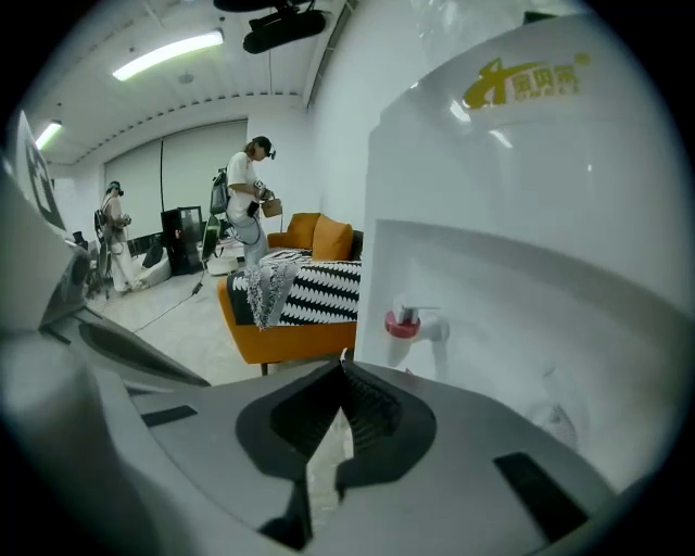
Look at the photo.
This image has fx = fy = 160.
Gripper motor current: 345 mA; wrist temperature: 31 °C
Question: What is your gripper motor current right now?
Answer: 345 mA

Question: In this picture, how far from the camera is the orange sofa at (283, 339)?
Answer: About 59.0 cm.

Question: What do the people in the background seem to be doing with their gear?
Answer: Operating handheld devices while wearing backpacks

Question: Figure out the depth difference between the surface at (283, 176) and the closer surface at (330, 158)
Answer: About 89.3 cm.

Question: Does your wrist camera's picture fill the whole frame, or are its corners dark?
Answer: The corners are dark

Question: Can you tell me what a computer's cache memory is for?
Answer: It keeps frequently used data close to the processor so it can be fetched faster.

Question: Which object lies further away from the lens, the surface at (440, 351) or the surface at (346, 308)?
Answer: The surface at (346, 308).

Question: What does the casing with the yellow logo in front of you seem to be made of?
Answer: Glossy white plastic

